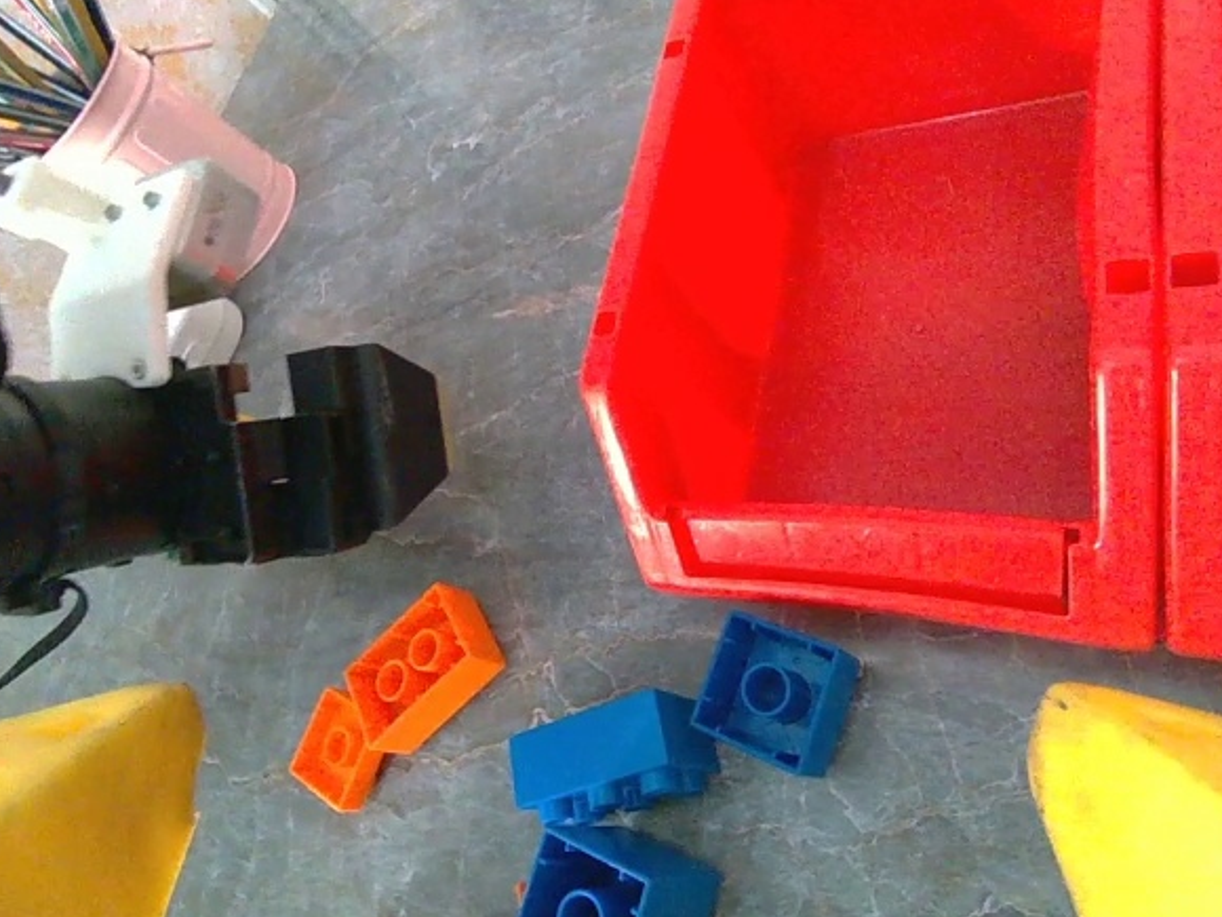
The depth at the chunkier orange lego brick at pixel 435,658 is 0.27 metres.
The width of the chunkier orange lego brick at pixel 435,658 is 0.04 metres.
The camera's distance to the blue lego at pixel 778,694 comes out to 0.21 metres.
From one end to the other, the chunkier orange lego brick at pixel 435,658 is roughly 0.05 metres.
